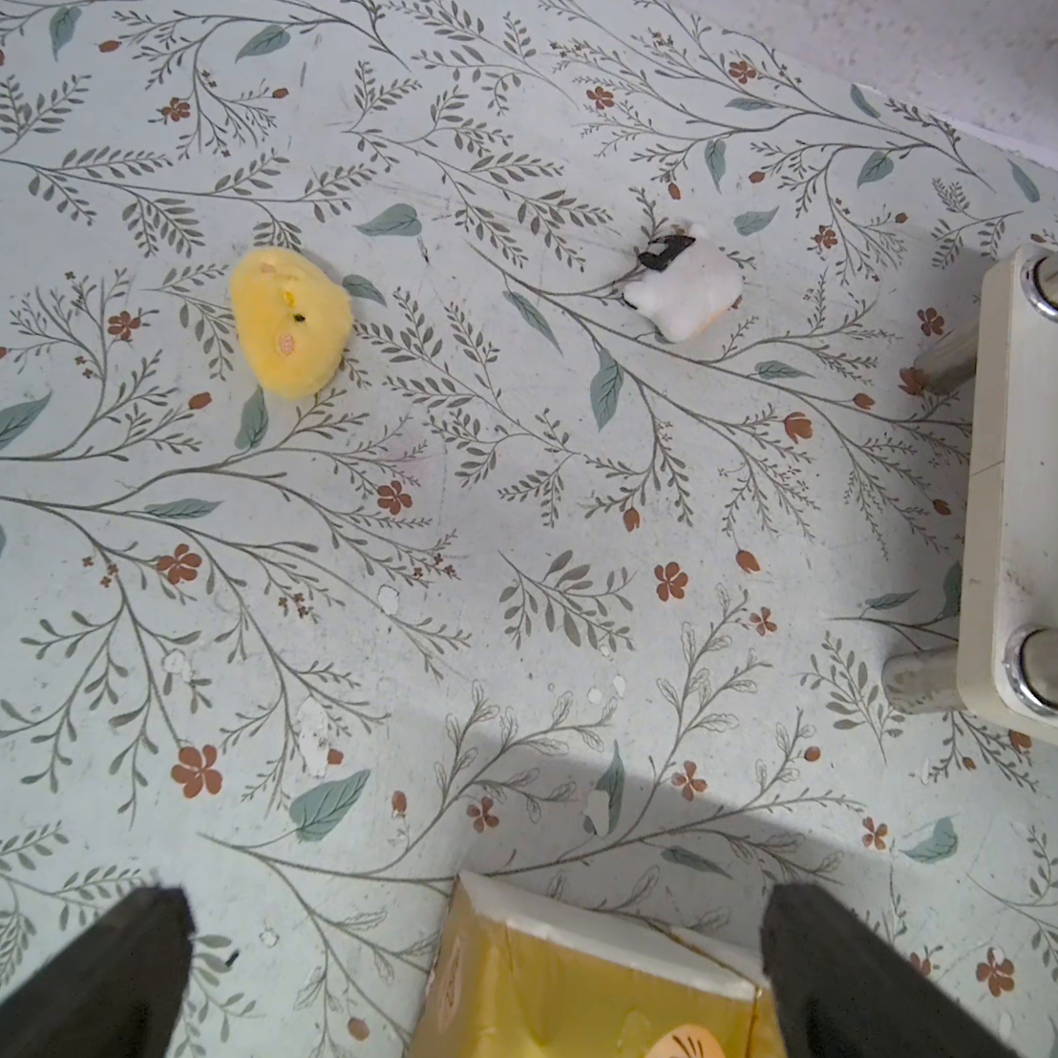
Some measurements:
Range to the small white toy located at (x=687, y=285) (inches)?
roughly 11.6 inches
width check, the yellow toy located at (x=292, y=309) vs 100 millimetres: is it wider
no
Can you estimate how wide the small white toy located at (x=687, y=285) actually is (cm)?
roughly 4.5 centimetres
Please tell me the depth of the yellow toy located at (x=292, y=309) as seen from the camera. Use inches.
roughly 10.3 inches
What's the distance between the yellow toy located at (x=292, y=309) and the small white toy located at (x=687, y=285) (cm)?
roughly 17.5 centimetres
